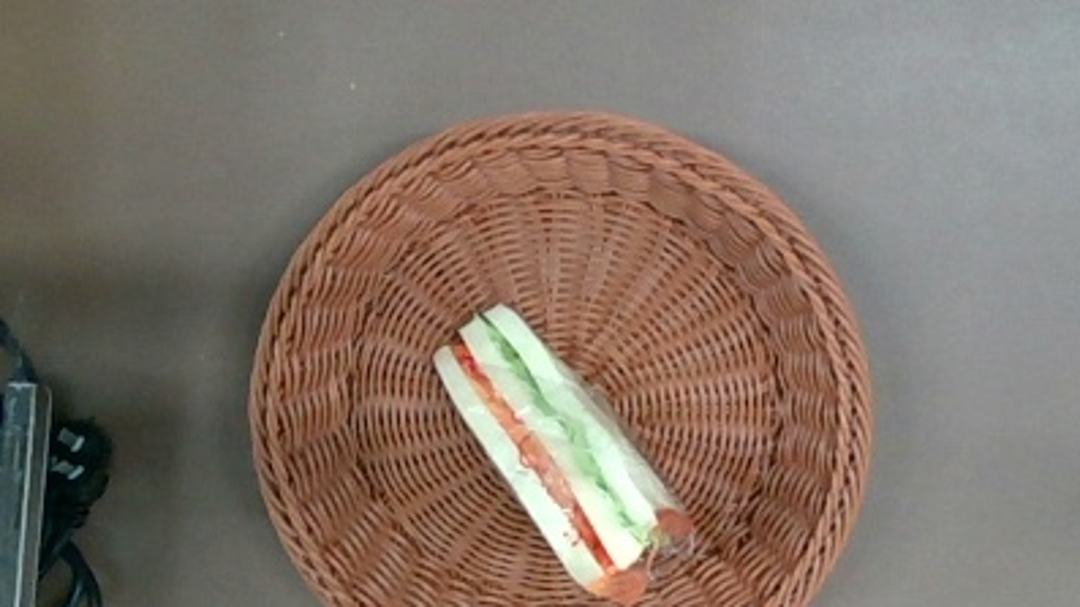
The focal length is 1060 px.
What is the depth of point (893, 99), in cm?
52.3
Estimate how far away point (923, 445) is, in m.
0.550
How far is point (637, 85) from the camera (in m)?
0.527
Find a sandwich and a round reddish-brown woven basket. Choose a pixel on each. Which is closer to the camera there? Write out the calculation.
Sandwich: pixel (583, 483), depth ≈ 44.7 cm
Round reddish-brown woven basket: pixel (662, 270), depth ≈ 52.5 cm
Compare the depths: 44.7 < 52.5
Closer to the camera: sandwich
